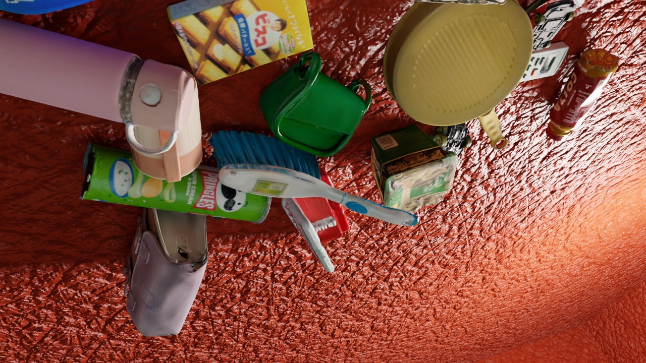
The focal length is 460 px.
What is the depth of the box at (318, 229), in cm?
79.9
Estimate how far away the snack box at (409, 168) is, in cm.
74.0
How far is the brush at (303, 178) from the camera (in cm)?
65.2
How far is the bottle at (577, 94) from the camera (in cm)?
80.3
